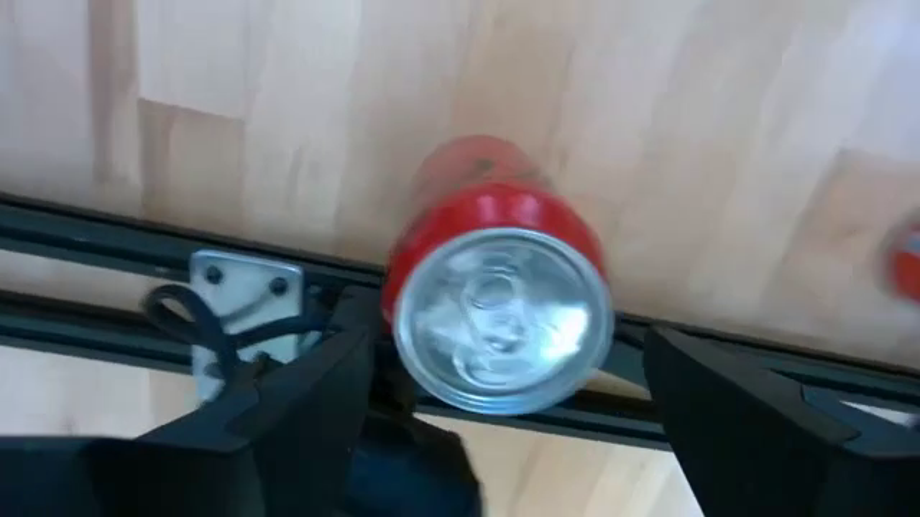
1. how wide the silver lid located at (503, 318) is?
Roughly 5.8 centimeters
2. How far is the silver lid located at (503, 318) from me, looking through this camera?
Roughly 12.3 centimeters
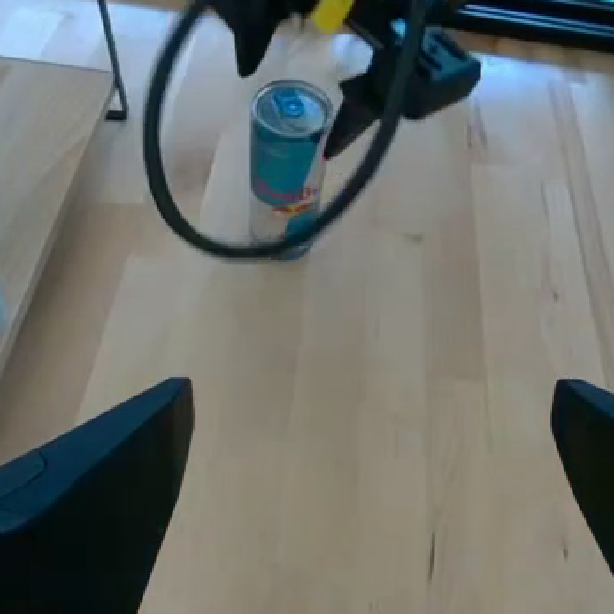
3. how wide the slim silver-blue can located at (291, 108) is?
Roughly 4.7 centimeters
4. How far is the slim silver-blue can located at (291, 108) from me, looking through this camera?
Roughly 35.9 centimeters
